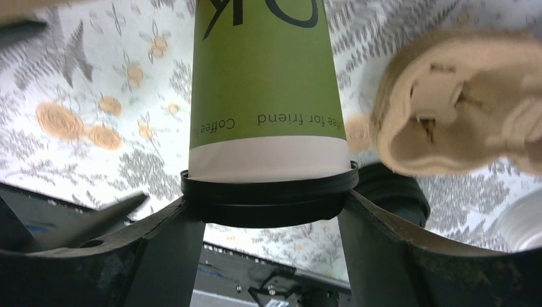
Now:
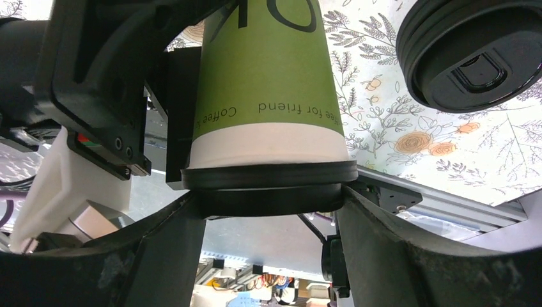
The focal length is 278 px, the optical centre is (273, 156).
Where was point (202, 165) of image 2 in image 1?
moved
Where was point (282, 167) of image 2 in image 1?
moved
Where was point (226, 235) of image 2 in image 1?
out of view
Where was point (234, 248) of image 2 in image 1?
out of view
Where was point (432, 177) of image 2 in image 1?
hidden
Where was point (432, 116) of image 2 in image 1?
hidden
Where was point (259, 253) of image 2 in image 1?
out of view
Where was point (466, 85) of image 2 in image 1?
hidden
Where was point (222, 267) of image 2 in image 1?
out of view
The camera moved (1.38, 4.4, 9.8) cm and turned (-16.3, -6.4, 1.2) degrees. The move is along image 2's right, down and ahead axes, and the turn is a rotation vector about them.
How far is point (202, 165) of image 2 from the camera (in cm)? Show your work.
Match in image 1: it moved, so can't triangulate
Depth by eye ≈ 11.0 cm
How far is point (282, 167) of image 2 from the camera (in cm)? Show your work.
Match in image 1: it moved, so can't triangulate
Depth by eye ≈ 10.1 cm
